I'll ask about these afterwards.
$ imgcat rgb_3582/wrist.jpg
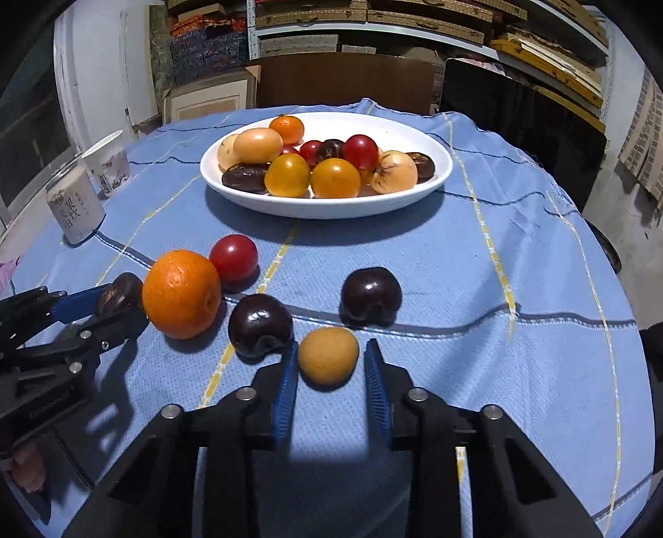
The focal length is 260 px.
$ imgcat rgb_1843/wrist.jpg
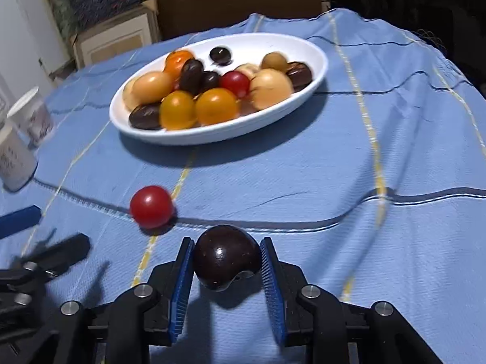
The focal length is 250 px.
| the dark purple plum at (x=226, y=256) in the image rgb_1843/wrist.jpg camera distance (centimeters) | 10.8 |
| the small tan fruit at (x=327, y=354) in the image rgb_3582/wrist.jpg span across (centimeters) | 2.7 |
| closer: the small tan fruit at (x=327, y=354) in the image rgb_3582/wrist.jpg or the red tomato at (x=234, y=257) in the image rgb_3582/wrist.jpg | small tan fruit |
